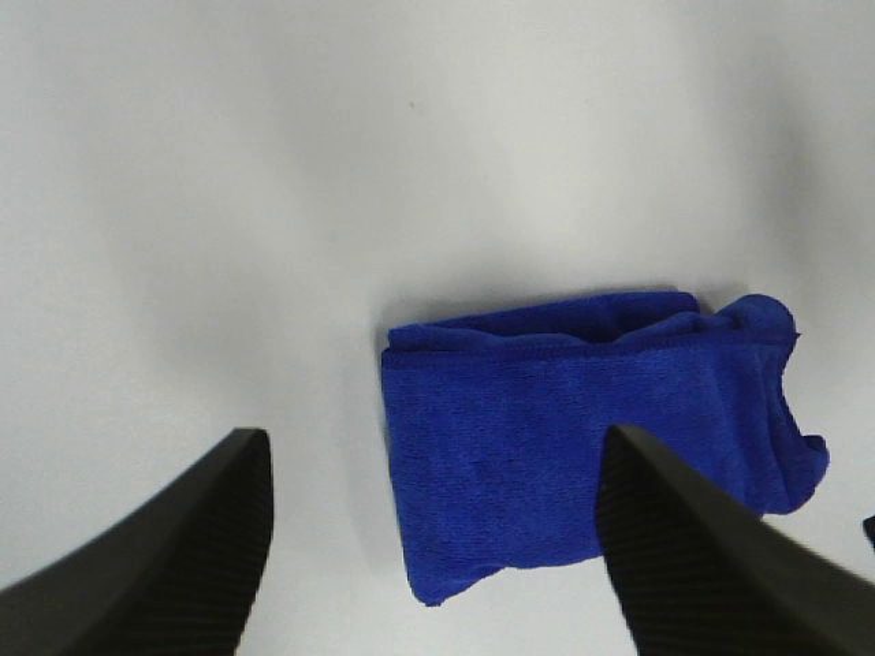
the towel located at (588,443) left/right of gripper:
right
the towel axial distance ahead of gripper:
125 millimeters
